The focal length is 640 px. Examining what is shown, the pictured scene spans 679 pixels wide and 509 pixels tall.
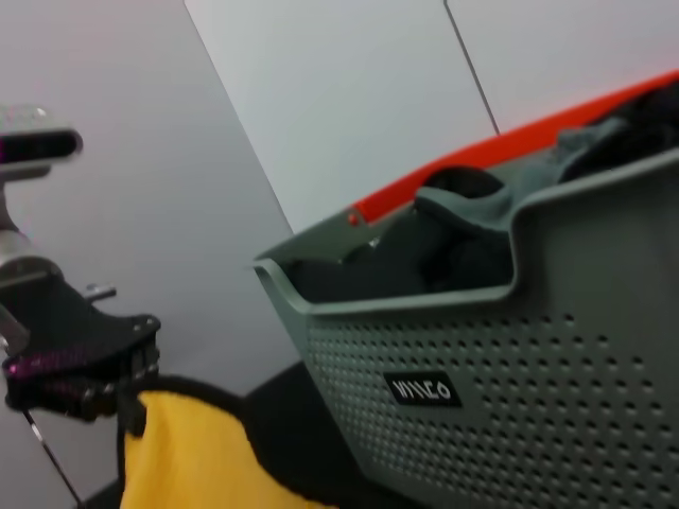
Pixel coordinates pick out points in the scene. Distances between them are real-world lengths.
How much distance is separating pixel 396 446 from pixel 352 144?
0.42 meters

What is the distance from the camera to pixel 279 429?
2.194 feet

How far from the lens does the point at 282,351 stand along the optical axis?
892 millimetres

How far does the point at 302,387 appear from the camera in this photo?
75.9 cm

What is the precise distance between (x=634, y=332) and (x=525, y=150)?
316 mm

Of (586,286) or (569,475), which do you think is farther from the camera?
(569,475)

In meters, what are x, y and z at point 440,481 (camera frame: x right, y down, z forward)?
(0.057, 0.137, 0.392)

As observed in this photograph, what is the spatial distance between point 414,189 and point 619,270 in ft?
1.16

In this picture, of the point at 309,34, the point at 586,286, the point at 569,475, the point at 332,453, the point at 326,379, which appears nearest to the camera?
the point at 586,286

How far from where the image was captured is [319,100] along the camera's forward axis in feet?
2.46

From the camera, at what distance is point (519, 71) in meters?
0.55

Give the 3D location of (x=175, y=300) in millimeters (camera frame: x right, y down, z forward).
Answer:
(-217, 56, 818)

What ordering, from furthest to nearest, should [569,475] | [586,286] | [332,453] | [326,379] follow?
[332,453], [326,379], [569,475], [586,286]

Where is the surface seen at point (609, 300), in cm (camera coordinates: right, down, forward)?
(9.7, 1.6, 23.9)

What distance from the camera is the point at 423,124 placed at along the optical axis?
2.138 ft

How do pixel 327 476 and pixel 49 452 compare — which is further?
pixel 49 452

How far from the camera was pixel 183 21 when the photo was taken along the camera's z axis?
871 mm

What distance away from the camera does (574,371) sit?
268 mm

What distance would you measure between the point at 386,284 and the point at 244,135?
581 millimetres

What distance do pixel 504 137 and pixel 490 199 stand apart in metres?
0.14

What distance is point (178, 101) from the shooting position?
0.85m

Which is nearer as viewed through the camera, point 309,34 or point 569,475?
point 569,475

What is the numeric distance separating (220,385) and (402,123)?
41.2cm
